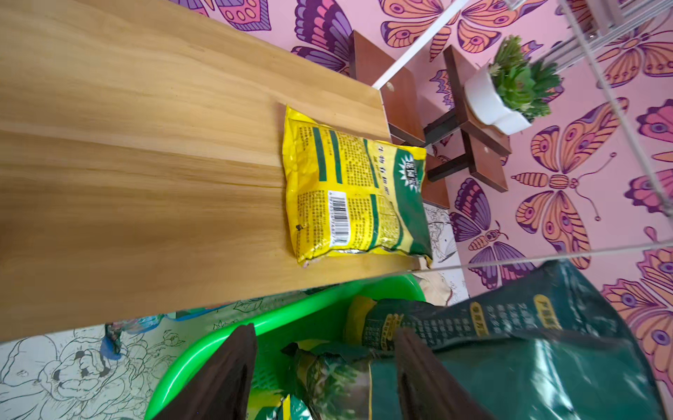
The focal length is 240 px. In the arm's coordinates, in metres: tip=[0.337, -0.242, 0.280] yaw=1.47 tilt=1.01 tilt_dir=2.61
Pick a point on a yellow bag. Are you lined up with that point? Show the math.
Yellow bag: at (353, 178)
Spot straight below the gripper: (210, 323)
Gap right in the picture ~ 0.046 m
Gap up in the picture ~ 0.098 m
Picture right, in the arm's axes = (cos(yaw), sin(yaw)) = (cos(1.47), sin(1.47)) = (0.101, 0.995)
Picture up, in the arm's axes = (-sin(yaw), cos(yaw)) = (-0.995, 0.101)
Move = gap right * picture right + gap up * picture up = 0.046 * (0.101, 0.995) + 0.098 * (-0.995, 0.101) = (-0.093, 0.056) m
Target = tip + move = (0.337, -0.242) + (-0.093, 0.056) = (0.244, -0.186) m
Length of the move = sqrt((-0.093)**2 + 0.056**2) = 0.109 m
Lined up (within 0.02 m)? 0.109 >= 0.02, so no
